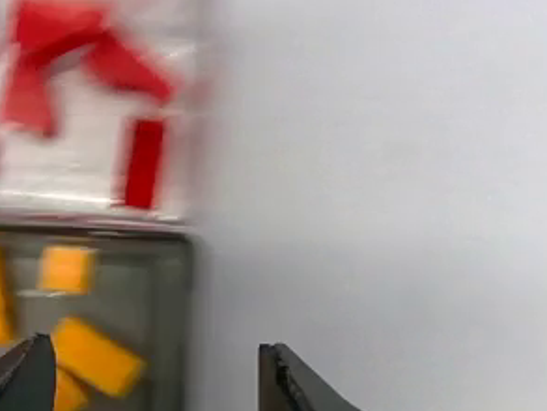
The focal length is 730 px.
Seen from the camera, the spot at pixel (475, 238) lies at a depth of 29.9 cm.
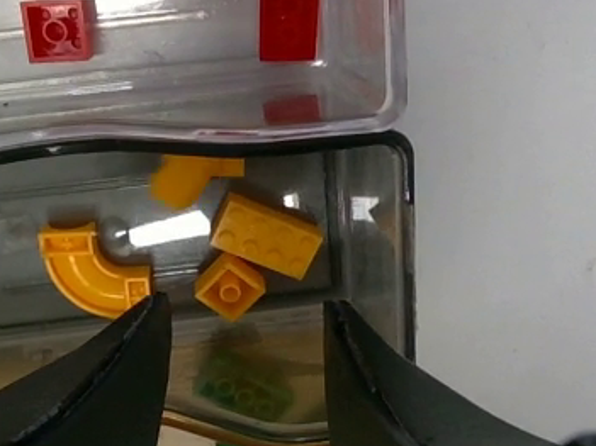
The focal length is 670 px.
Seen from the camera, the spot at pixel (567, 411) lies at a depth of 25.8 cm.
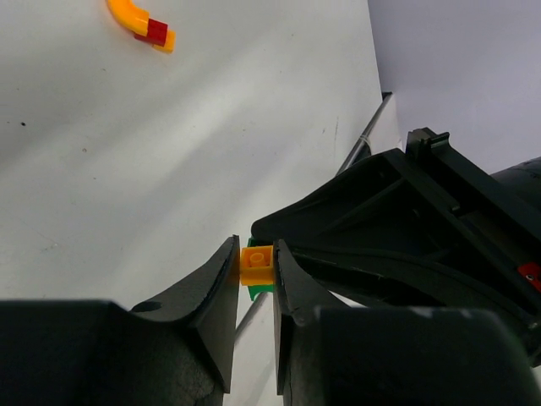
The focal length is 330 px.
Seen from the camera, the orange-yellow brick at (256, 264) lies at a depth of 14.8 cm.
